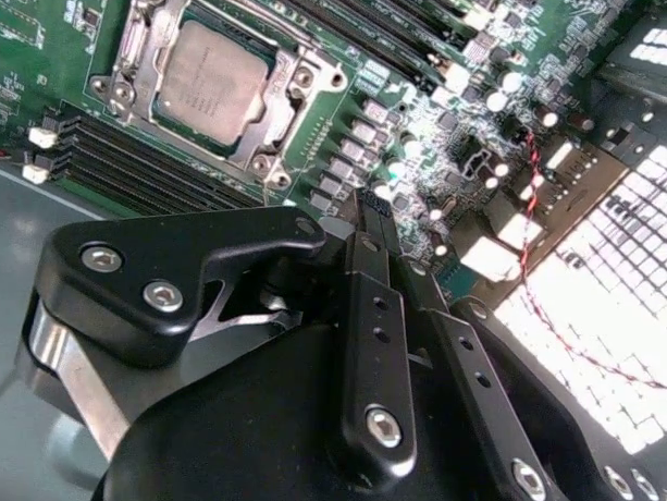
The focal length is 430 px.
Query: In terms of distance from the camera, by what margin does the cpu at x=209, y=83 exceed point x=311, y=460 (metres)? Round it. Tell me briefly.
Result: Around 0.12 metres, I think.
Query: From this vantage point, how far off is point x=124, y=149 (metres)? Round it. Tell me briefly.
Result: Depth: 0.21 metres.
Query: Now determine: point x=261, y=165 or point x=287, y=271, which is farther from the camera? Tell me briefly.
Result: The more distant is point x=261, y=165.
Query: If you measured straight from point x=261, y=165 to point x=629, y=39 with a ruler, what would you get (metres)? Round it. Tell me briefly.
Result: approx 0.17 metres
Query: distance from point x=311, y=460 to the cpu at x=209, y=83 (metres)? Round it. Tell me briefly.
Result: Close to 0.17 metres.
